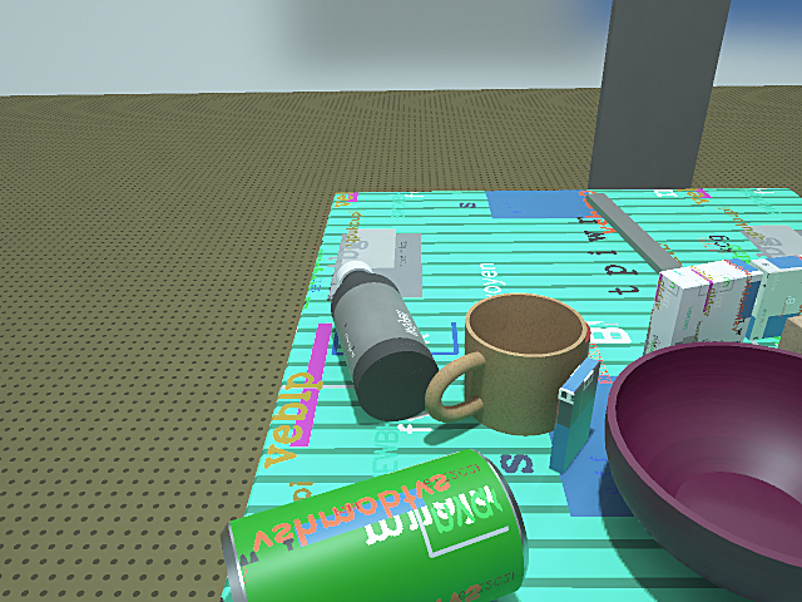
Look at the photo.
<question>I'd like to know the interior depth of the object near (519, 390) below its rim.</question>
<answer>5.6 cm.</answer>
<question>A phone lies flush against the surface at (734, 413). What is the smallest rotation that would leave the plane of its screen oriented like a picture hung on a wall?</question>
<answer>39°.</answer>
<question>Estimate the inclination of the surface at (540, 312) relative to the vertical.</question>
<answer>1°.</answer>
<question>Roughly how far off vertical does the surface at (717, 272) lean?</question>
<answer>90°.</answer>
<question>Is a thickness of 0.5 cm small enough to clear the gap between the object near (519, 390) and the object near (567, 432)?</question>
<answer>Yes.</answer>
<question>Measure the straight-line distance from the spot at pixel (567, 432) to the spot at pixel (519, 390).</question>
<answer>3.9 cm.</answer>
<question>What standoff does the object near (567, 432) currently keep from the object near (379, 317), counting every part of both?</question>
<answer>7.8 cm.</answer>
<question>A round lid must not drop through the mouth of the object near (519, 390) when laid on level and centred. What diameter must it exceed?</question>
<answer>6.9 cm.</answer>
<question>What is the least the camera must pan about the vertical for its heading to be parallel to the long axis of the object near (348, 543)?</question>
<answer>69°.</answer>
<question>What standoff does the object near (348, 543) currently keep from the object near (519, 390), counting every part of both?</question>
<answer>5.1 cm.</answer>
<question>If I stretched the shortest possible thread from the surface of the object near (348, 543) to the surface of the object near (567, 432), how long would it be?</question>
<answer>6.3 cm.</answer>
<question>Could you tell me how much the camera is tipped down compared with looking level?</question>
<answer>30°.</answer>
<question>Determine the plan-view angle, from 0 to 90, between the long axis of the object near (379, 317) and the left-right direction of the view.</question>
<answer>76°.</answer>
